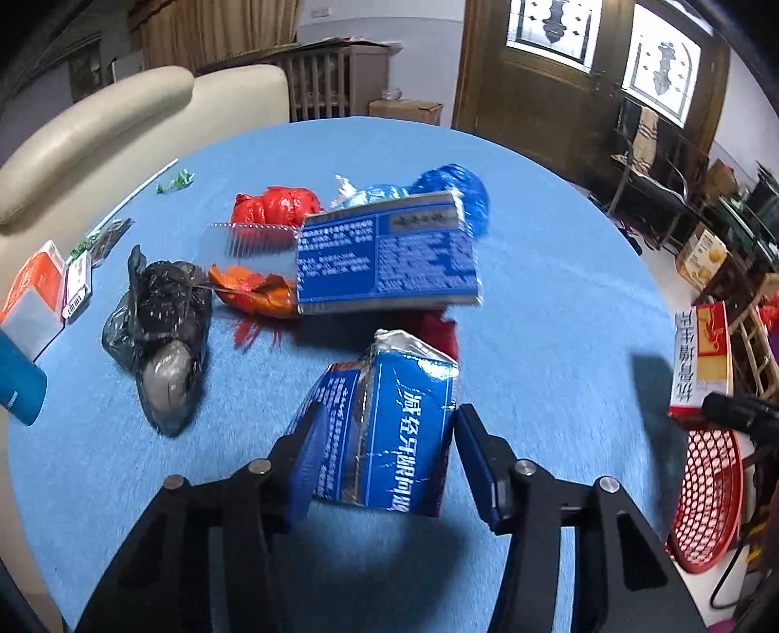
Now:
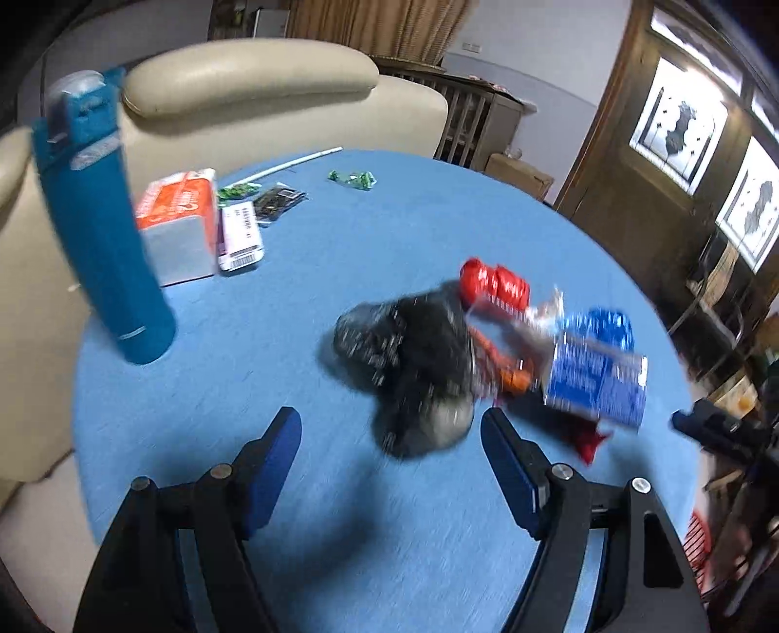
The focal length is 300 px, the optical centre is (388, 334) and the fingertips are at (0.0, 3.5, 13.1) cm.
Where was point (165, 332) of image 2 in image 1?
[39, 390]
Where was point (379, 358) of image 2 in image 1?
[131, 338]
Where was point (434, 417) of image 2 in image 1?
[144, 375]
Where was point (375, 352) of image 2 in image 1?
[128, 335]
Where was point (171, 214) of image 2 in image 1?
[17, 296]
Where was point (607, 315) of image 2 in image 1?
[425, 176]
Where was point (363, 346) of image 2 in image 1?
[122, 334]
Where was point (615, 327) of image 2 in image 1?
[431, 183]
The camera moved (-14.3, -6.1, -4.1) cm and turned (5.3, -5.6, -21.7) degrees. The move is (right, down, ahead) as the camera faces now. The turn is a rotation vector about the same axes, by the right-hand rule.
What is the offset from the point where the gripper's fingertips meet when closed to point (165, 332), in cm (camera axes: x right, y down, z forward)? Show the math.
Match in image 1: (39, 390)
Lens distortion: too large to triangulate
Depth by eye ≈ 19.8 cm
Right of the camera ≈ -18.5 cm
Down from the camera ≈ -0.1 cm
Offset = (right, down, depth) − fingertips = (-18.5, -0.1, 19.8) − (0.0, 3.5, 13.1) = (-18.5, -3.6, 6.7) cm
Would the fingertips close on that exact spot? no
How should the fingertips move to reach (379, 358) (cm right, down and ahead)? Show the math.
Match in image 1: (131, 338)
Lens distortion: too large to triangulate
Depth by eye ≈ 20.0 cm
Right of the camera = (x − centre x) × depth ÷ focal length = (379 − 388) × 20.0 ÷ 300 = -0.6 cm
Down from the camera = (y − centre y) × depth ÷ focal length = (358 − 334) × 20.0 ÷ 300 = 1.6 cm
Offset = (right, down, depth) − fingertips = (-0.6, 1.6, 20.0) − (0.0, 3.5, 13.1) = (-0.6, -1.9, 6.9) cm
Would the fingertips close on that exact spot? no
